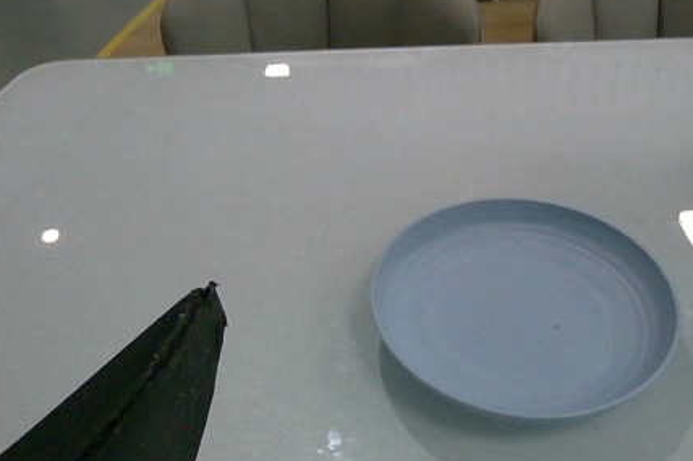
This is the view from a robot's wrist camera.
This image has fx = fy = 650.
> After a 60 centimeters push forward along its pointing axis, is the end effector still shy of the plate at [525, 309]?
no
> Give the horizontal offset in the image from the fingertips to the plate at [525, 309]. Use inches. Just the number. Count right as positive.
+2.8
